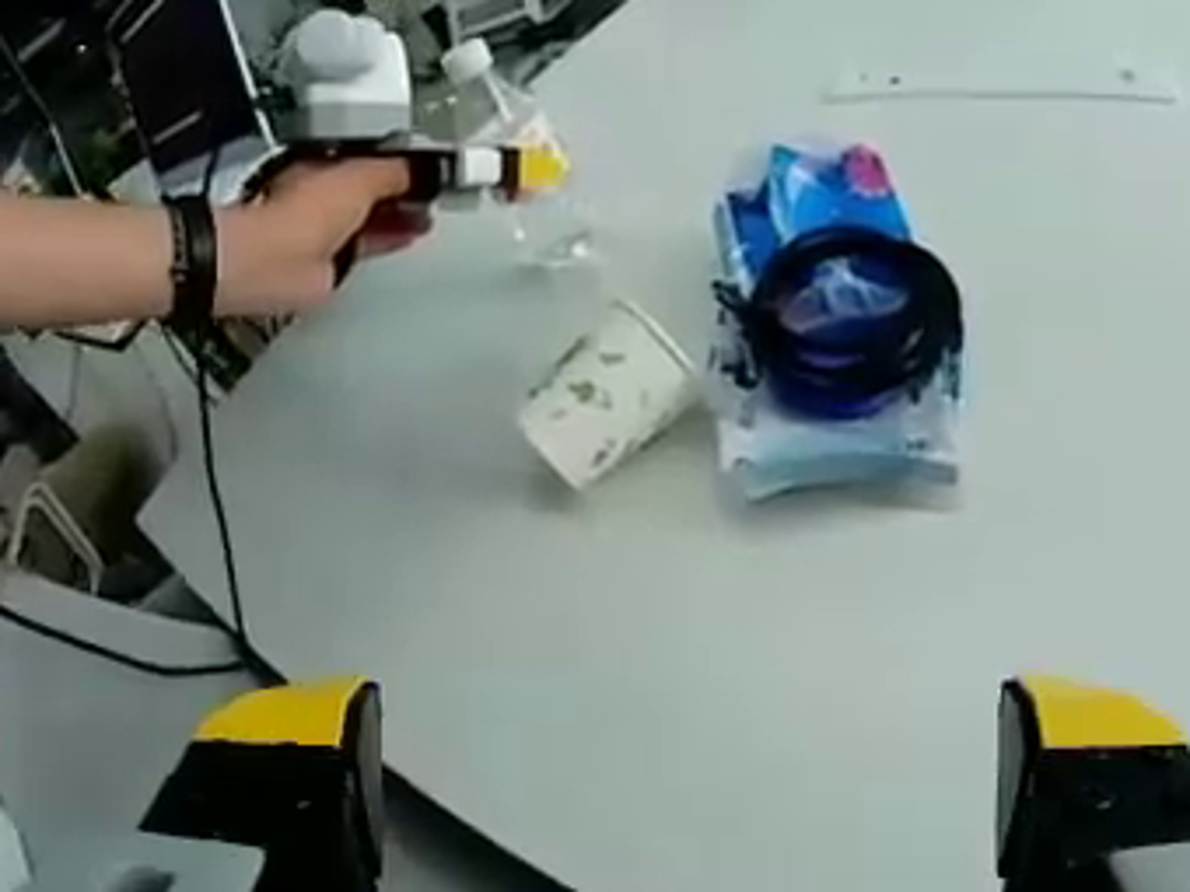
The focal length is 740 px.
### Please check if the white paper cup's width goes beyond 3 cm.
yep

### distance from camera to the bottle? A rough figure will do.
about 46 cm

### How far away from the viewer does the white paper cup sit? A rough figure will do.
about 34 cm

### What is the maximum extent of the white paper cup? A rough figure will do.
about 8 cm

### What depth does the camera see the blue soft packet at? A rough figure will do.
about 35 cm

